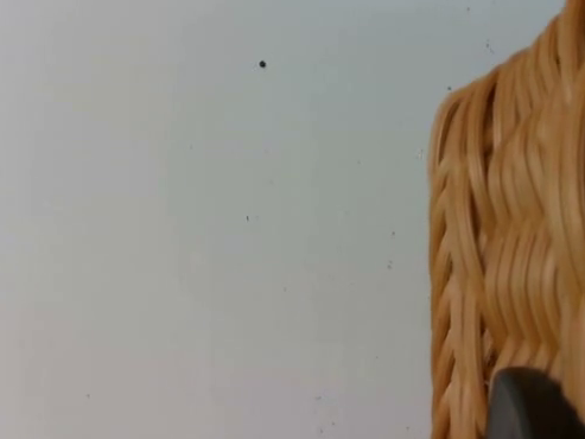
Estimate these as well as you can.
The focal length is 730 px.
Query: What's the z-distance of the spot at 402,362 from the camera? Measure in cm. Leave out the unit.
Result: 25.8
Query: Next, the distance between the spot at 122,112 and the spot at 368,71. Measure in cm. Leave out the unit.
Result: 8.9
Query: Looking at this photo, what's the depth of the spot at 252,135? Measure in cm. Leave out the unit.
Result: 24.8
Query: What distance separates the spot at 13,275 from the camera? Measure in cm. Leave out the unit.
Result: 22.0
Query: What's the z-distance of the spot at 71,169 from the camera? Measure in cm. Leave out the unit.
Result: 22.8
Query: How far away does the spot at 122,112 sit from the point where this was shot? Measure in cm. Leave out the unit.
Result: 23.5
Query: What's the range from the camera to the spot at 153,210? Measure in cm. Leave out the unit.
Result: 23.4
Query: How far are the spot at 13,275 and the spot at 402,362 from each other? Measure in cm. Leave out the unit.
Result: 13.2
